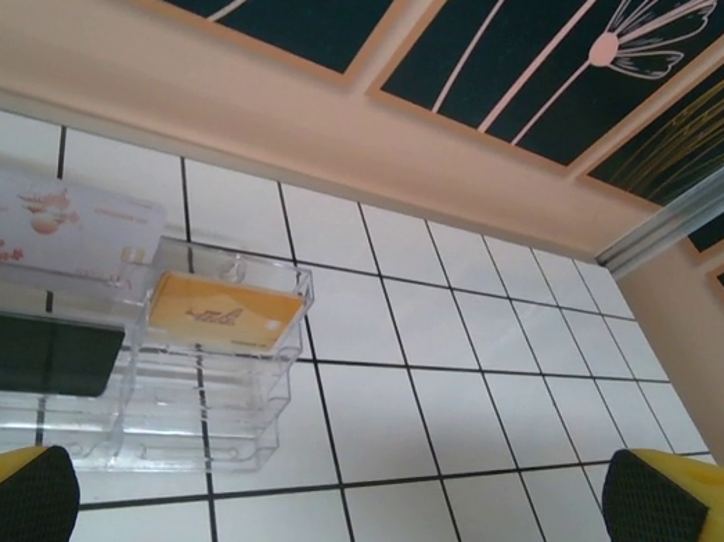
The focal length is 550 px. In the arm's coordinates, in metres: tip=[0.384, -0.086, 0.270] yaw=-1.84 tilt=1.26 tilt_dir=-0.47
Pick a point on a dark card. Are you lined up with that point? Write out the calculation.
Dark card: at (24, 351)
Spot straight below the gripper: below the picture
Gap right in the picture ≈ -0.061 m
Gap up in the picture ≈ 0.113 m
Picture right, in the arm's axes = (cos(yaw), sin(yaw)) = (cos(-1.84), sin(-1.84)) = (-0.266, -0.964)
Picture up, in the arm's axes = (-sin(yaw), cos(yaw)) = (0.964, -0.266)
Move = gap right × picture right + gap up × picture up = -0.061 × (-0.266, -0.964) + 0.113 × (0.964, -0.266) = (0.125, 0.029) m
Target = tip + move = (0.384, -0.086) + (0.125, 0.029) = (0.509, -0.057) m
Length of the move = √(0.125² + 0.029²) = 0.128 m
Lined up (within 0.02 m)? 0.128 ≥ 0.02, so no
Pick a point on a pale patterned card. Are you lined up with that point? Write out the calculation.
Pale patterned card: at (65, 223)
Spot straight below the gripper: below the picture
Gap right in the picture ≈ -0.067 m
Gap up in the picture ≈ 0.166 m
Picture right, in the arm's axes = (cos(yaw), sin(yaw)) = (cos(-1.84), sin(-1.84)) = (-0.266, -0.964)
Picture up, in the arm's axes = (-sin(yaw), cos(yaw)) = (0.964, -0.266)
Move = gap right × picture right + gap up × picture up = -0.067 × (-0.266, -0.964) + 0.166 × (0.964, -0.266) = (0.178, 0.020) m
Target = tip + move = (0.384, -0.086) + (0.178, 0.020) = (0.562, -0.066) m
Length of the move = √(0.178² + 0.020²) = 0.179 m
Lined up (within 0.02 m)? 0.179 ≥ 0.02, so no
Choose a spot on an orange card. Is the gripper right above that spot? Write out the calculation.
Orange card: at (227, 310)
Spot straight below the gripper: below the picture
Gap right in the picture ≈ 0.032 m
Gap up in the picture ≈ 0.166 m
Picture right, in the arm's axes = (cos(yaw), sin(yaw)) = (cos(-1.84), sin(-1.84)) = (-0.266, -0.964)
Picture up, in the arm's axes = (-sin(yaw), cos(yaw)) = (0.964, -0.266)
Move = gap right × picture right + gap up × picture up = 0.032 × (-0.266, -0.964) + 0.166 × (0.964, -0.266) = (0.152, -0.075) m
Target = tip + move = (0.384, -0.086) + (0.152, -0.075) = (0.536, -0.161) m
Length of the move = √(0.152² + (-0.075)²) = 0.169 m
Lined up (within 0.02 m)? 0.169 ≥ 0.02, so no
